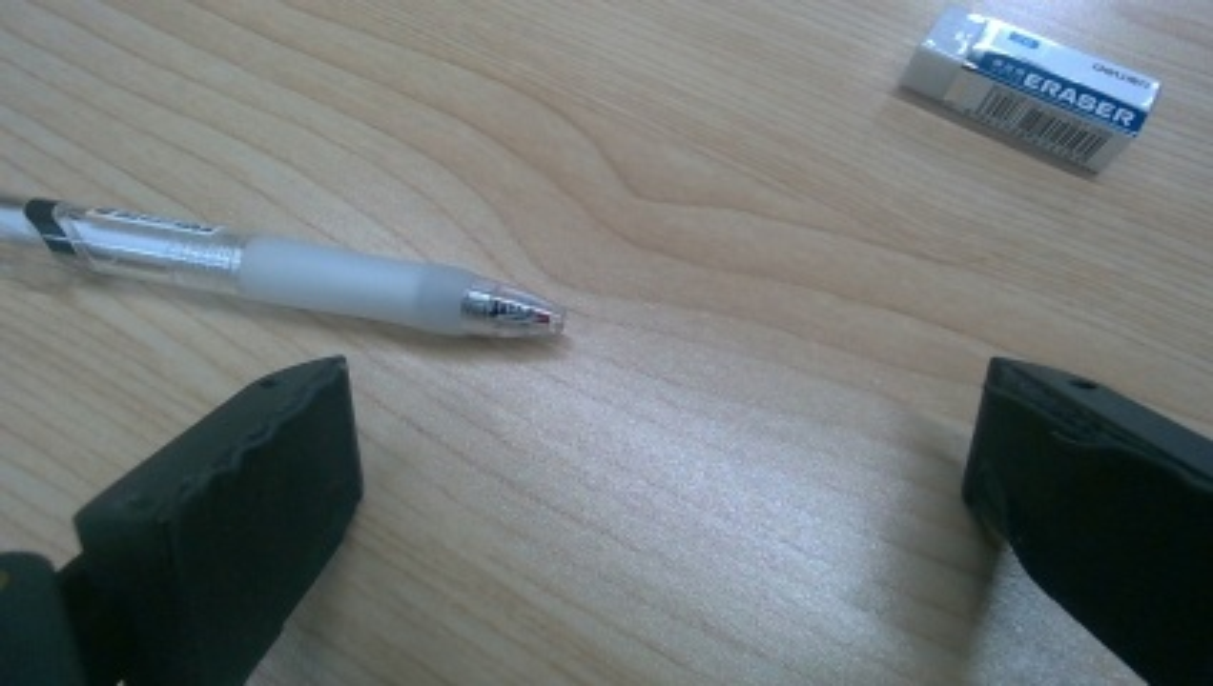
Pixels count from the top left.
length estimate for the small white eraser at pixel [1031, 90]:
42mm
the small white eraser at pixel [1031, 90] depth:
120mm
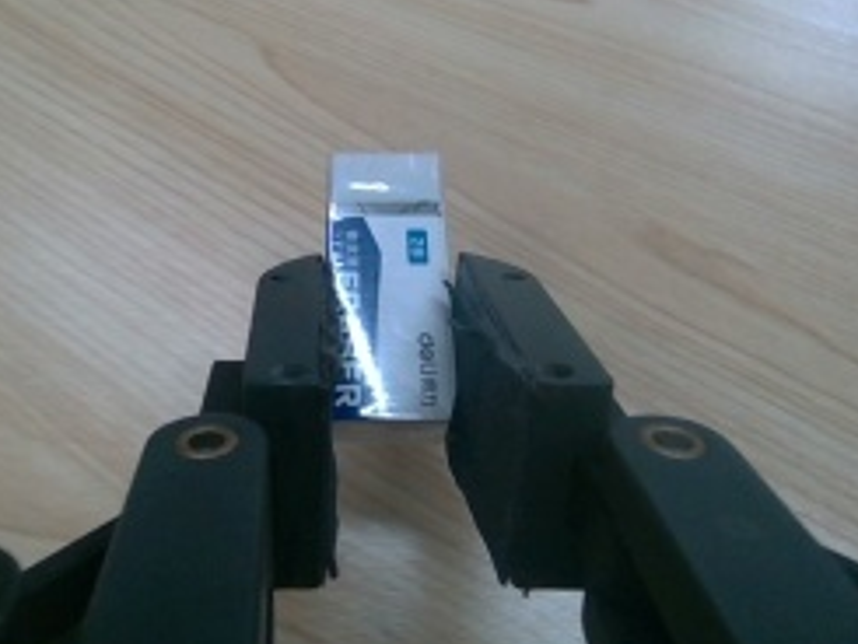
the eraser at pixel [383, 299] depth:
96mm
